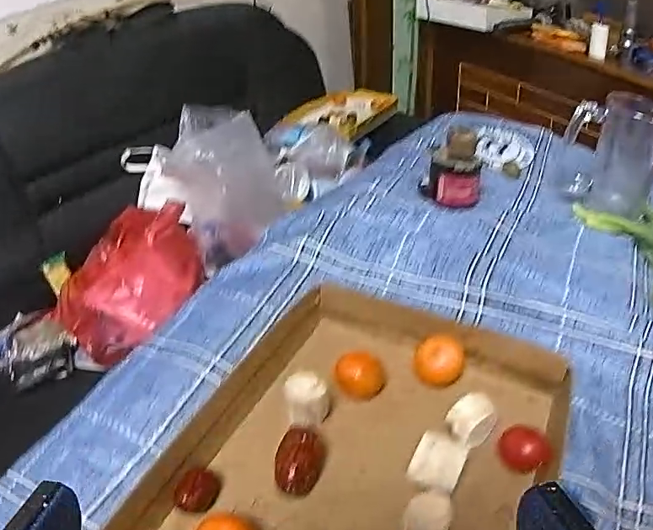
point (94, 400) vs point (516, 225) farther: point (516, 225)
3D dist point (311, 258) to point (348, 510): 25.0 centimetres
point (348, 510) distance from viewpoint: 27.7 centimetres
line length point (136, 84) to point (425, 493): 110.3 centimetres
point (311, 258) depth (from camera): 47.7 centimetres
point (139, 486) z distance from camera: 25.0 centimetres
